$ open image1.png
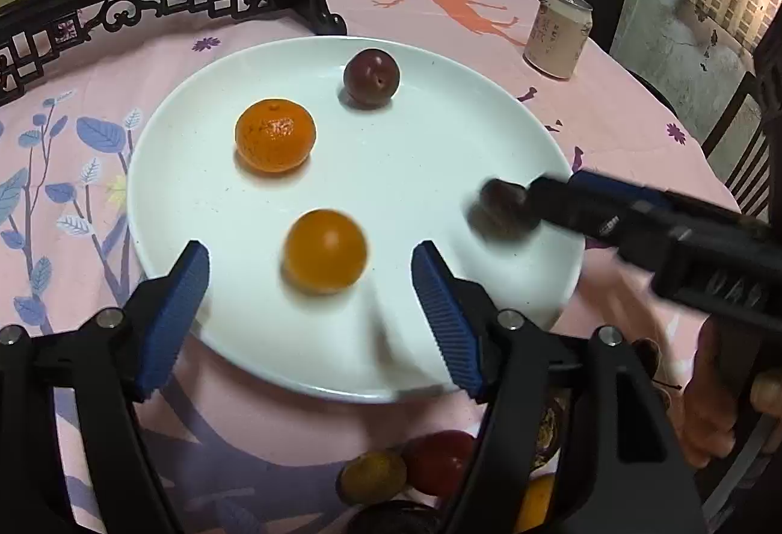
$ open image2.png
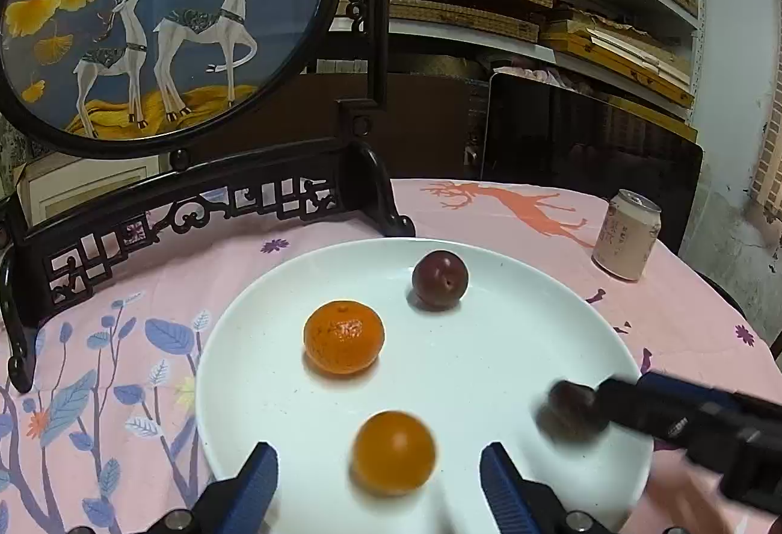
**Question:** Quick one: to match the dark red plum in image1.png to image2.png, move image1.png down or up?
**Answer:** down

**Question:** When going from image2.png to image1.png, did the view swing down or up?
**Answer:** down

